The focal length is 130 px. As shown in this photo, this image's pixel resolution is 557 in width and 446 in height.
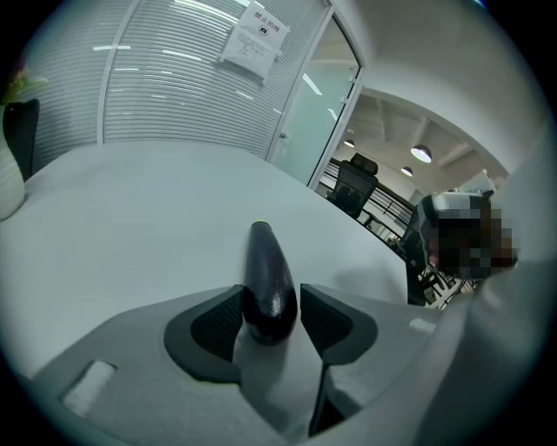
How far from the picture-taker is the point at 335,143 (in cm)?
157.8

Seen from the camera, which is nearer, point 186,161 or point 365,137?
point 186,161

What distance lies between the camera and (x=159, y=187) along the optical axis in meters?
0.20

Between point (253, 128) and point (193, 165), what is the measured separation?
687mm

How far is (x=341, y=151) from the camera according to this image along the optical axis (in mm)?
4862

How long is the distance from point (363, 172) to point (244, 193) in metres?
1.60

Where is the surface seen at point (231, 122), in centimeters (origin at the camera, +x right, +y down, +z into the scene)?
(-29.1, -62.5, 68.9)

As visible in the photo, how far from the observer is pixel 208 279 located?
120 mm

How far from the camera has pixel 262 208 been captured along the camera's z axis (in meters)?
0.27

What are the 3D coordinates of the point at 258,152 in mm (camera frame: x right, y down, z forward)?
(-147, -549, 975)

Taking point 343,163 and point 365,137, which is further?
point 365,137

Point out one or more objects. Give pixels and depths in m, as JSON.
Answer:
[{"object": "eggplant", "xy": [265, 271], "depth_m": 0.103}]

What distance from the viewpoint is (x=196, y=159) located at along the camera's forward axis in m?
0.39

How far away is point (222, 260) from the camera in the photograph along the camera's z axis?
0.14 meters

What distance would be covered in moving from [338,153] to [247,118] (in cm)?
554.5

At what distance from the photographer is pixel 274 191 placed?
1.234 ft

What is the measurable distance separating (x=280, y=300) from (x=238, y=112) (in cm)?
98.3

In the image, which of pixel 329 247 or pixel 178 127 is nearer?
pixel 329 247
